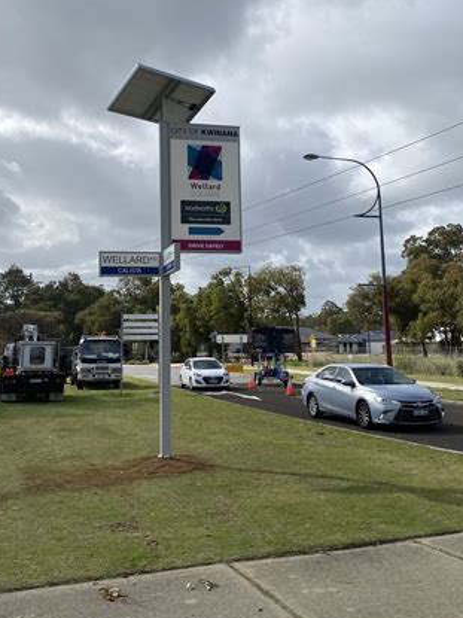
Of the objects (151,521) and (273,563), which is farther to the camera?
(151,521)

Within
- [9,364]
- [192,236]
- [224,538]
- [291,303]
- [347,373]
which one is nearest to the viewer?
[224,538]

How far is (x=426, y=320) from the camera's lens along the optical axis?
245 ft

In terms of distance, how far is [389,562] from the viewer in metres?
5.62

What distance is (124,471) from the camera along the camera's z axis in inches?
375

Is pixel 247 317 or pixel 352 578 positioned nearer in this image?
pixel 352 578

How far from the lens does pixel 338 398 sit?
17.0 m

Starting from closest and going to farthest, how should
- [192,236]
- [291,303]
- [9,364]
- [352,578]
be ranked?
[352,578] → [192,236] → [9,364] → [291,303]

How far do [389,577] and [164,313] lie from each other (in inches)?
216

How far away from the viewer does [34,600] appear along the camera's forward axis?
4.86 metres

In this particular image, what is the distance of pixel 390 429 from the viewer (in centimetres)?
1583

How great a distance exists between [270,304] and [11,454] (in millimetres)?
67778

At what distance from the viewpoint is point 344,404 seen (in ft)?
54.8

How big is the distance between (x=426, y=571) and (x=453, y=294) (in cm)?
6888

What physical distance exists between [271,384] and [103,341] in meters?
8.40

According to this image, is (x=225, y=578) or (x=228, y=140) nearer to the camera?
(x=225, y=578)

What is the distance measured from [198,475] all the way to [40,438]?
17.8ft

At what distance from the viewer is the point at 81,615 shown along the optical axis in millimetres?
4602

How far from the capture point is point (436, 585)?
5.10m

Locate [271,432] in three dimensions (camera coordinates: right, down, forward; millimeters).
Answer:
(748, 2293, 14320)

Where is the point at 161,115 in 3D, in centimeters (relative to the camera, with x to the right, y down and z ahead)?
(-97, -267, 1027)

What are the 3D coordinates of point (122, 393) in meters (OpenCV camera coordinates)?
(-4.04, 3.13, 28.30)

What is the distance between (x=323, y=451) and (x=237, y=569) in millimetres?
6184
